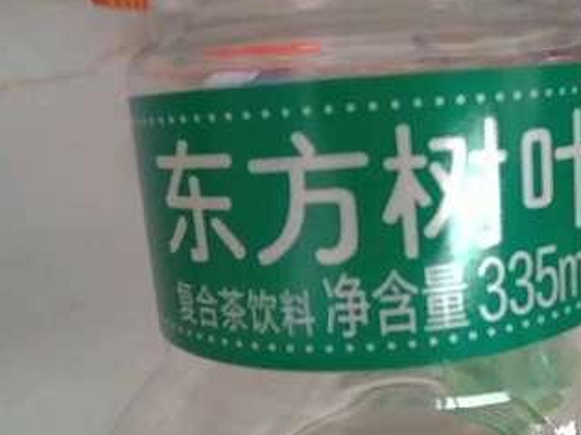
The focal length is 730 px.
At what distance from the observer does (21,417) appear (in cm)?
26.1

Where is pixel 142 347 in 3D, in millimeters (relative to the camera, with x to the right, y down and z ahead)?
(-52, 47, 270)

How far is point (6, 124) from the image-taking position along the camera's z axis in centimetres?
29.7

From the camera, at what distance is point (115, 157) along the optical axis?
293 mm

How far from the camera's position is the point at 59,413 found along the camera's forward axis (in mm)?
262

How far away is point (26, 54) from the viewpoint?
0.306 meters

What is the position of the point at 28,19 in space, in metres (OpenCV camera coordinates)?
(-0.101, -0.078, 0.311)

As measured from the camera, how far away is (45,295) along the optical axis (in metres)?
0.275

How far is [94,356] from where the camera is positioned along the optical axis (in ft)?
0.880

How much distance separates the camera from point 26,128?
29.6cm
